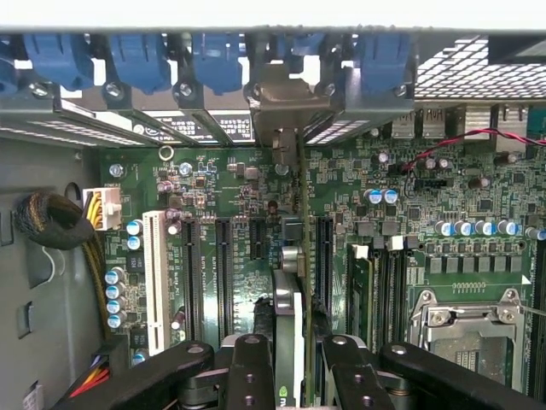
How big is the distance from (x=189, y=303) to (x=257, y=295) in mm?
43

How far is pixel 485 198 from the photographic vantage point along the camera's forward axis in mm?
212

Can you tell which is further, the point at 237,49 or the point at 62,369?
the point at 62,369

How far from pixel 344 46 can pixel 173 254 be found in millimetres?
160

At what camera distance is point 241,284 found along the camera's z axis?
0.21m

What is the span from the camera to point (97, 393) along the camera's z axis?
0.08 metres

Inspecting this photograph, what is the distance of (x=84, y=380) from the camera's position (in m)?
0.18

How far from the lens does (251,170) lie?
0.21m

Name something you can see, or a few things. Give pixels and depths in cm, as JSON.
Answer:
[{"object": "green motherboard", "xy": [223, 196], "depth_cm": 20.8}, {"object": "thin dark green-black gpu card", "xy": [288, 300], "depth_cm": 13.4}]

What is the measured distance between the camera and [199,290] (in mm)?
212

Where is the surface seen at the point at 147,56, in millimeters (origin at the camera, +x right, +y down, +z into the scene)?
(-31, -37, 82)

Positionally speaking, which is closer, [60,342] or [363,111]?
[363,111]

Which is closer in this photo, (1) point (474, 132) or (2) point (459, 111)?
(1) point (474, 132)

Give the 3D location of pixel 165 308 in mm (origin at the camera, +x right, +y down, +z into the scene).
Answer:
(-65, 61, 206)

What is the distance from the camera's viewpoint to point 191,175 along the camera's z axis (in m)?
0.21

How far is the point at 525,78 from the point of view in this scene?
136 millimetres

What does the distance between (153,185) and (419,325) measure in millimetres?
191

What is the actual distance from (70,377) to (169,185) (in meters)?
0.12
